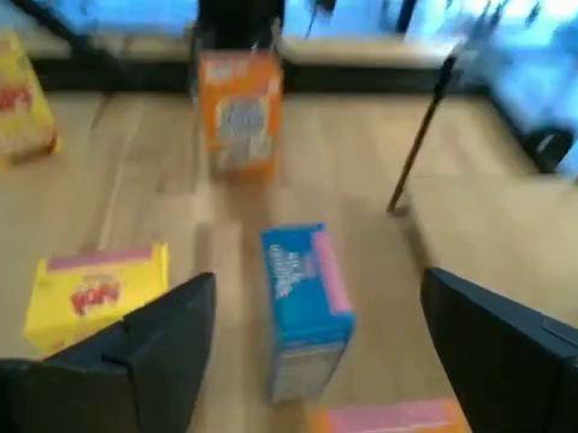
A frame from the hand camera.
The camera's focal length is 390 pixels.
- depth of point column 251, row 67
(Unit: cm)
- 34.9 centimetres
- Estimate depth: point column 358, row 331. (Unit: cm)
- 32.8 centimetres
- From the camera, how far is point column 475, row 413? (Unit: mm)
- 81 millimetres
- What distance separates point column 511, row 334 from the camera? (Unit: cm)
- 6.9 centimetres
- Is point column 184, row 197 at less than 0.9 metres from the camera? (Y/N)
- Y
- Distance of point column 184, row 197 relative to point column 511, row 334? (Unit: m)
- 0.372 metres
